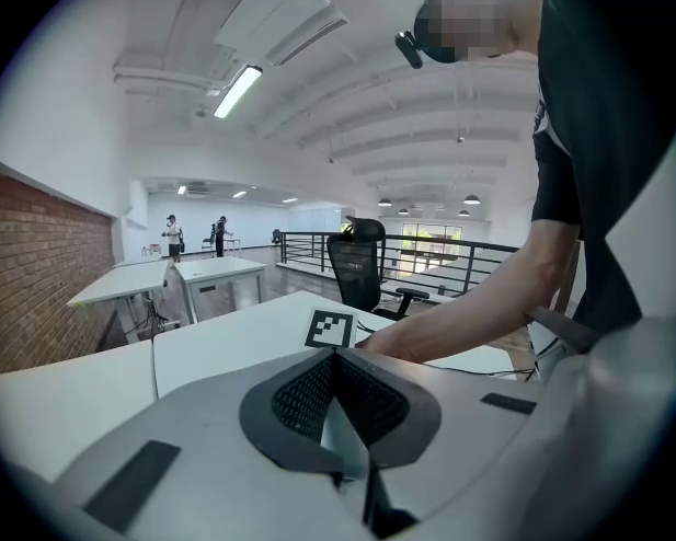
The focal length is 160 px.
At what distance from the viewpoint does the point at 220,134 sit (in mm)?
2394

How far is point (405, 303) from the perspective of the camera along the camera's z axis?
1199 millimetres

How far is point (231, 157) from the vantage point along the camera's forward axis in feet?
8.986

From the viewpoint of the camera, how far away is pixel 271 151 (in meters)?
3.409

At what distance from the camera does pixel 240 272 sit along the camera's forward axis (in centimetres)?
107.2

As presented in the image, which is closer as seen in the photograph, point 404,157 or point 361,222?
point 361,222

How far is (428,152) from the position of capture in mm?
4033

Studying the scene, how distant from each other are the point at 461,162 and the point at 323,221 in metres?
4.804

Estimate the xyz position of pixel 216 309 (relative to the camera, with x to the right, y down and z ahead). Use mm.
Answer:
(-1656, 538, 1923)

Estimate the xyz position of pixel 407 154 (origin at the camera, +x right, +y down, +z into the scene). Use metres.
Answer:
(2.162, -3.570, 4.335)

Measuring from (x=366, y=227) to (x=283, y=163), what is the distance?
13.188ft

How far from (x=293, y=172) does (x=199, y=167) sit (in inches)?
92.42

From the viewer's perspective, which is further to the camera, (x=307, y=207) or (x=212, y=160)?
(x=307, y=207)

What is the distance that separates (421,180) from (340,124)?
3.647 meters

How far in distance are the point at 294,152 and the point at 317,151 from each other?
0.897 meters

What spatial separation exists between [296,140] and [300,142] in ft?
0.441

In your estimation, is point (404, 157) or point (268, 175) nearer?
point (268, 175)

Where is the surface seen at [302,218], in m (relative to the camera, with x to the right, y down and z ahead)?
(-1.170, -1.753, 5.346)

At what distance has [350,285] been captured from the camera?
101.2cm

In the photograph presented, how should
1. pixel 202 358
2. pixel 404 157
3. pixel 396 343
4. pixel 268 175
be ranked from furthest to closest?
1. pixel 404 157
2. pixel 268 175
3. pixel 202 358
4. pixel 396 343

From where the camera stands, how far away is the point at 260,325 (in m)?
0.463

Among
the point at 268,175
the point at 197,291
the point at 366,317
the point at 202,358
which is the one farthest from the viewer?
the point at 268,175

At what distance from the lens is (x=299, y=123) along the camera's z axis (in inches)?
115.75
